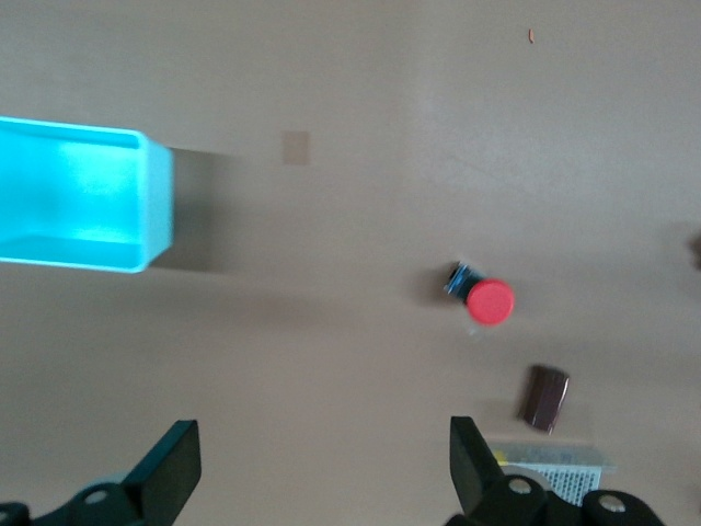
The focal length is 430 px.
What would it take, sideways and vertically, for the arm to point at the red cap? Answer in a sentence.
11.9 cm to the right and 1.9 cm up should do it.
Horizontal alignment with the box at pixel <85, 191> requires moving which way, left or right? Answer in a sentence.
For the box at pixel <85, 191>, it's left.
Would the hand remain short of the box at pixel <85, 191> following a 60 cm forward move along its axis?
no
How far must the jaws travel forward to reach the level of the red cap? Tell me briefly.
About 17.9 cm along the axis.
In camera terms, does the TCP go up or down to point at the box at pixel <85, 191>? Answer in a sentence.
Go up.
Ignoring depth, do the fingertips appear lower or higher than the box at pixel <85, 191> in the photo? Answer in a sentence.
The fingertips are lower in the photo.
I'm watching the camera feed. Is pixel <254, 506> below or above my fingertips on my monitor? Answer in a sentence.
In the image, pixel <254, 506> is below the fingertips.
